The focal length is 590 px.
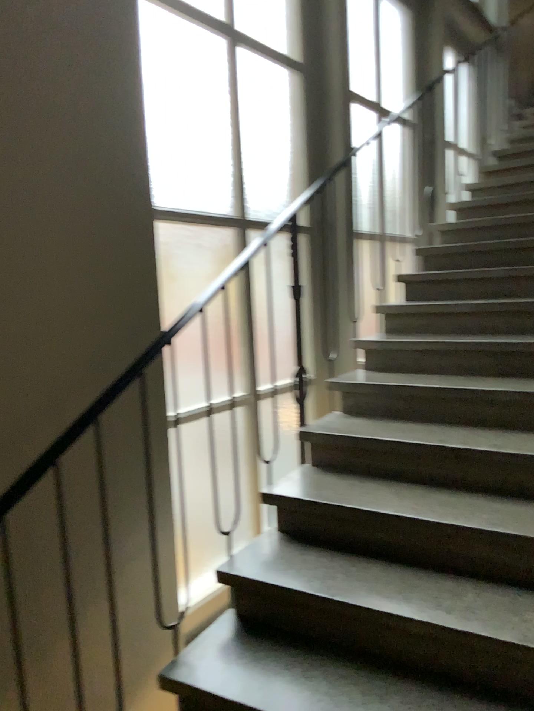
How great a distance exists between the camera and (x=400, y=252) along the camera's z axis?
3906 mm

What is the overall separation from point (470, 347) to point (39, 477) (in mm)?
1931

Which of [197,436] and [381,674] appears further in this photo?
[197,436]

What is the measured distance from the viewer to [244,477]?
211 centimetres

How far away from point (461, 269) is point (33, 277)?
2449 mm

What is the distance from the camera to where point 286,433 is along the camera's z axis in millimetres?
2516

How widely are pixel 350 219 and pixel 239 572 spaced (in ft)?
6.46

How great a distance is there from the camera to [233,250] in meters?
2.89

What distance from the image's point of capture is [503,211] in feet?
12.7

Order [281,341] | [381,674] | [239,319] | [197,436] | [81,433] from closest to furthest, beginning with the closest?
[381,674], [81,433], [197,436], [239,319], [281,341]

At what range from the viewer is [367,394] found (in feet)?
8.54

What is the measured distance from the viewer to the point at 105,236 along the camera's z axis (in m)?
1.91

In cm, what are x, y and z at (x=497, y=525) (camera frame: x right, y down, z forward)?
(70, 54, 178)

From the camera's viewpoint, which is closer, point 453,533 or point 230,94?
point 453,533

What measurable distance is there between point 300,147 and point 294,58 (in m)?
0.46

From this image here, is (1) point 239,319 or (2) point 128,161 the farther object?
(1) point 239,319

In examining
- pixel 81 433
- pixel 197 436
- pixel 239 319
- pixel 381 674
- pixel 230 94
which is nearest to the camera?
pixel 381 674

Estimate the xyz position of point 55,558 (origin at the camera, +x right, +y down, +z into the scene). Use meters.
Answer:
(-0.63, 0.63, 1.77)

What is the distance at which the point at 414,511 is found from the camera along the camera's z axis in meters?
1.93

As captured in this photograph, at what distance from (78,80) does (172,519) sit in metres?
1.42

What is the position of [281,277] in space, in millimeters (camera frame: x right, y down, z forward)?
(84, -389, 3262)

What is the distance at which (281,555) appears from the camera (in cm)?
197

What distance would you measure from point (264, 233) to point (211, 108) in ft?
2.21
